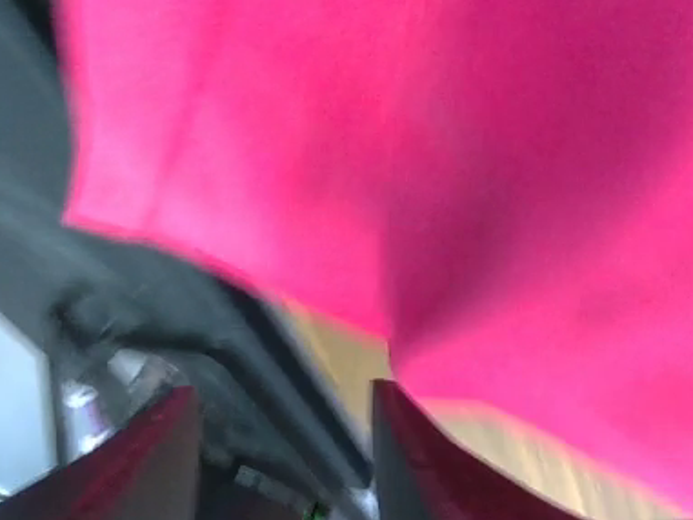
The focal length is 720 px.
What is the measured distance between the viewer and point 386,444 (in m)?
0.110

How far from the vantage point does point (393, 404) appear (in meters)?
0.126

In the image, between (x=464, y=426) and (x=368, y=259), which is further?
(x=464, y=426)

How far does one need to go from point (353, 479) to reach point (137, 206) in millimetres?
156

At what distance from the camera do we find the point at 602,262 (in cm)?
13.6

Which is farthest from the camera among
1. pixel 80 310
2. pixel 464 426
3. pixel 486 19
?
pixel 80 310

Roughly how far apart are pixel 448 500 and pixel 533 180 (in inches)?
2.43

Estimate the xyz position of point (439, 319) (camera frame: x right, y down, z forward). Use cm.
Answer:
(2.2, 1.4, 17.0)

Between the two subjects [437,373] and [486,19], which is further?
[437,373]

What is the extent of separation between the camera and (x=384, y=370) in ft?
0.674

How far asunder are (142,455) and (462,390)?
0.109m

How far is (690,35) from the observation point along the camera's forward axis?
3.70 inches

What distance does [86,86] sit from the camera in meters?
0.146

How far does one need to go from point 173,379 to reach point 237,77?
0.513 feet

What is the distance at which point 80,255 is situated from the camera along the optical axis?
213mm

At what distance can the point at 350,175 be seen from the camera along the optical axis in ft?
0.458

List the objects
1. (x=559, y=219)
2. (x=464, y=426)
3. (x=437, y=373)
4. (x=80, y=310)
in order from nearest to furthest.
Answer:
1. (x=559, y=219)
2. (x=437, y=373)
3. (x=464, y=426)
4. (x=80, y=310)

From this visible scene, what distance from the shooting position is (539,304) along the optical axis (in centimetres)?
15.3

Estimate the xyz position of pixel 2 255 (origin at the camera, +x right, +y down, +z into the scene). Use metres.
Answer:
(-0.115, -0.002, 0.234)

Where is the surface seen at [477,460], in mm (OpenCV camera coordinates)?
(18, 28, 100)

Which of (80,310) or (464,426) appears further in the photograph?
(80,310)

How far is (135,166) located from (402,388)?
3.68 inches
